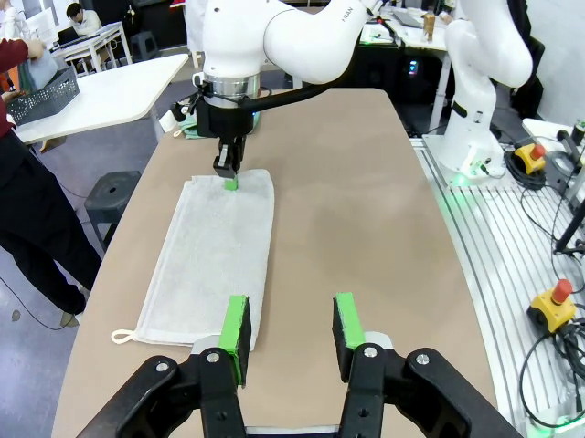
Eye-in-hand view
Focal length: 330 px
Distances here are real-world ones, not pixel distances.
Q: dist point <97, 356> to point <133, 65>? No need to be exact.
A: Roughly 53 in
Q: Is point <533, 347> nearer the camera than point <163, 385>, or is it the reverse?
A: Point <163, 385>
Q: Calculate the distance from point <504, 90> to point <533, 347>. No need to be exact.
A: Roughly 139 in
